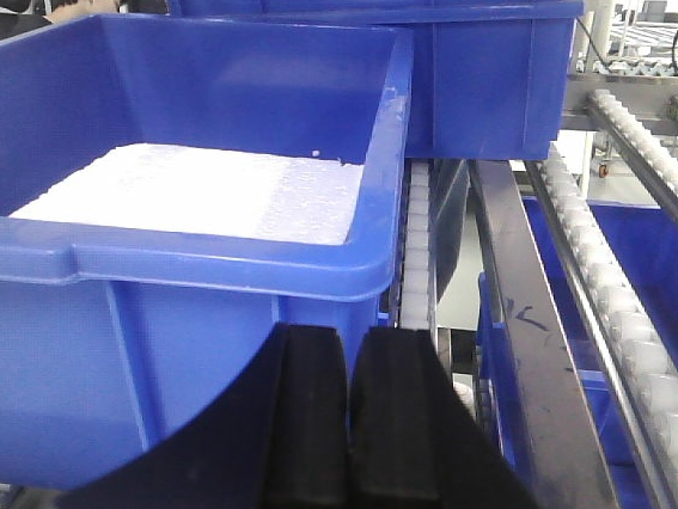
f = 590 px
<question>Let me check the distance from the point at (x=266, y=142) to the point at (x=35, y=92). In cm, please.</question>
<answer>About 22.9 cm, straight-line.</answer>
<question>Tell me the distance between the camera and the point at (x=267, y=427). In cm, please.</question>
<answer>Maybe 8.3 cm.</answer>
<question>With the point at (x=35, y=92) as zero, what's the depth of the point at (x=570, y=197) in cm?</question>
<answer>That's about 14.7 cm.</answer>
